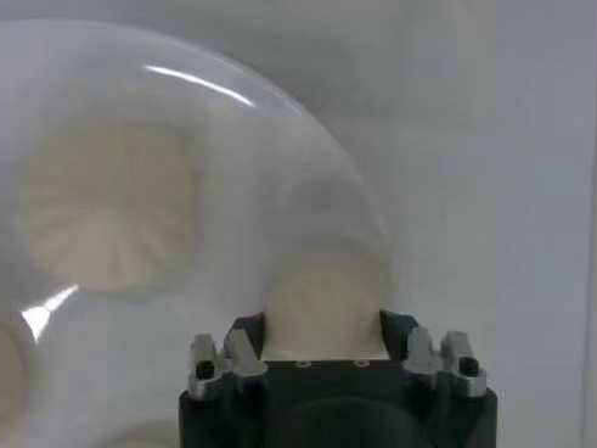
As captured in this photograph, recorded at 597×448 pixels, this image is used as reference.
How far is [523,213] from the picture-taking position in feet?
0.954

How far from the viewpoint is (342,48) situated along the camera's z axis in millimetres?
243

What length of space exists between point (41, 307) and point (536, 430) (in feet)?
1.149

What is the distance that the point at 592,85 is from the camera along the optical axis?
0.309 meters

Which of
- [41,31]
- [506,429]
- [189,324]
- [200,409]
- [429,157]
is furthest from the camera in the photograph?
[506,429]

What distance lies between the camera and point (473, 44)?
10.73 inches

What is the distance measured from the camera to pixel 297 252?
229 millimetres

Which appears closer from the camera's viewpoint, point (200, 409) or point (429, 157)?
point (200, 409)

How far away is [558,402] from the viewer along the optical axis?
0.309m

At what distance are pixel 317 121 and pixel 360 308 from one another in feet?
0.368

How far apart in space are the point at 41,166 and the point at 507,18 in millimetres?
307

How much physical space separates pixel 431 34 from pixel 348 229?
0.472ft

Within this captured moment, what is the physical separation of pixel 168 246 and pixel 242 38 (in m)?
0.121

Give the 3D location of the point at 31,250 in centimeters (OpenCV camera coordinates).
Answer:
(-12.8, 1.3, 19.1)

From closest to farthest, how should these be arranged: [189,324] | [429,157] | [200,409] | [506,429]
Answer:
[200,409]
[189,324]
[429,157]
[506,429]

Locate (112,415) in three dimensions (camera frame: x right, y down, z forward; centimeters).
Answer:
(-9.6, 9.9, 20.4)

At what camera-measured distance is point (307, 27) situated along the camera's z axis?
0.235 m

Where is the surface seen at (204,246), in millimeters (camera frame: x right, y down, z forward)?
(-51, 12, 218)

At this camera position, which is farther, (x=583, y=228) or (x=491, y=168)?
(x=583, y=228)

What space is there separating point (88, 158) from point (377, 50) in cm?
17.8

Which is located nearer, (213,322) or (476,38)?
(213,322)

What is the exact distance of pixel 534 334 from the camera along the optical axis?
29.9 centimetres

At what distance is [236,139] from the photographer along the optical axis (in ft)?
0.694
